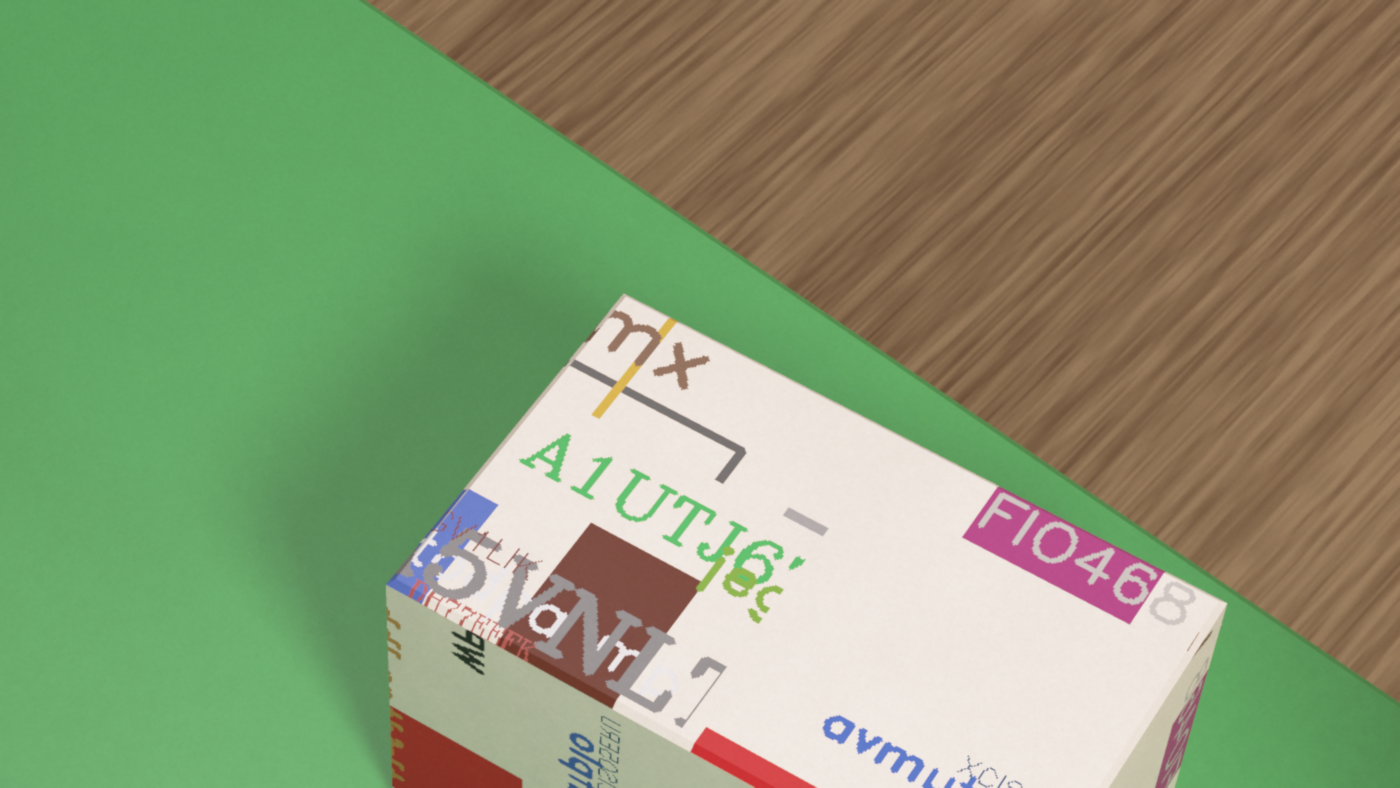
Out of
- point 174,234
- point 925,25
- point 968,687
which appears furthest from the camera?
point 925,25

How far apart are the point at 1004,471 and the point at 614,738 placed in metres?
0.09

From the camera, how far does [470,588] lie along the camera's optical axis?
42.0 centimetres

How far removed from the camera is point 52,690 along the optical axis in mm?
464

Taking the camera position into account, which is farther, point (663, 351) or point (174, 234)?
point (174, 234)

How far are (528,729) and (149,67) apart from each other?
141 millimetres

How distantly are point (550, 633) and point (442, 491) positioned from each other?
0.233 ft

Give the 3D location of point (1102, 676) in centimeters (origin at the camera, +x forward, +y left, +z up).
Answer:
(41.7, -4.4, -3.1)

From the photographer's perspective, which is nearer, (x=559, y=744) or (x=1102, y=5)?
(x=559, y=744)

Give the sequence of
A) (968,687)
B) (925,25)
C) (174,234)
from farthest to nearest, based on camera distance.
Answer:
1. (925,25)
2. (174,234)
3. (968,687)

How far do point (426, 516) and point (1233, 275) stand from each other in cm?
90.7

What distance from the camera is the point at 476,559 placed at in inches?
16.62

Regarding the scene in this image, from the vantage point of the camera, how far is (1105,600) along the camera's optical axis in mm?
423

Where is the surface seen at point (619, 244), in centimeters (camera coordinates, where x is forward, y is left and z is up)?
(51.0, 1.1, 2.0)

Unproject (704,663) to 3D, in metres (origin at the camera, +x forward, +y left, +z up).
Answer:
(0.415, 0.000, -0.030)

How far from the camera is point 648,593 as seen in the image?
16.56 inches

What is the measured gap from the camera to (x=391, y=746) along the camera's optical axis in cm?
44.8

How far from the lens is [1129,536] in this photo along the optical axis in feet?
1.59

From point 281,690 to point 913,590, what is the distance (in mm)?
88

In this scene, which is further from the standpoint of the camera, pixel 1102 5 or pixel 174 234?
pixel 1102 5

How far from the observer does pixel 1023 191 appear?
1.38m

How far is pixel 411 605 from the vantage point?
42.1 centimetres

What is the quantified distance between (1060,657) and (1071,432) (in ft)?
2.95
